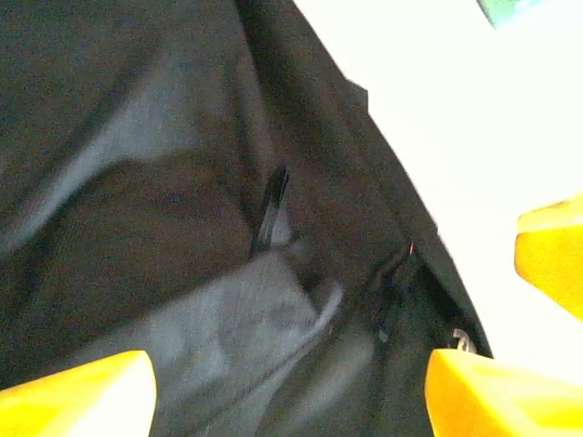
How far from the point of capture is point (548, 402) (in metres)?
0.07

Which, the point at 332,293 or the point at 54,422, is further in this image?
the point at 332,293

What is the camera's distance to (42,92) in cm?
16.9

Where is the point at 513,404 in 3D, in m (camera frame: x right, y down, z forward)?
(0.036, 0.030, 0.069)

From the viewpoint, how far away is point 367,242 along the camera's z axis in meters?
0.22

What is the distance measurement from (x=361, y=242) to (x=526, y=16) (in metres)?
0.29

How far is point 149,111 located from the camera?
184 millimetres

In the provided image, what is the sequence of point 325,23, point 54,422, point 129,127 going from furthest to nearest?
point 325,23 → point 129,127 → point 54,422

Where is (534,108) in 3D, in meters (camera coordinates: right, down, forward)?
(0.224, -0.101, 0.391)

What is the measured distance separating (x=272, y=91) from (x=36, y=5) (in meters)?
0.11

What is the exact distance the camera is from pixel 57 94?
0.559 feet

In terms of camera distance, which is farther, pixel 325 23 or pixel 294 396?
pixel 325 23

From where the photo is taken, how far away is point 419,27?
35.1 cm

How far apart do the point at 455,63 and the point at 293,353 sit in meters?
0.29

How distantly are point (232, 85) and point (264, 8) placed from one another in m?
0.05

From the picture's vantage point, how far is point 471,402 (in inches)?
2.89

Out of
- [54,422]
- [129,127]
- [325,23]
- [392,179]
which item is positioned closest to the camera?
[54,422]

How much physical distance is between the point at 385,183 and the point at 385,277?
50 millimetres

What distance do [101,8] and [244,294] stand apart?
0.462 ft

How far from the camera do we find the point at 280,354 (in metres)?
0.19

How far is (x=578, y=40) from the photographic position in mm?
441

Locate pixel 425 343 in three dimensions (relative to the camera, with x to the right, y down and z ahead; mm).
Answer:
(75, 70, 239)

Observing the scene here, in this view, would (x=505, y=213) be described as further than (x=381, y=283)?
Yes
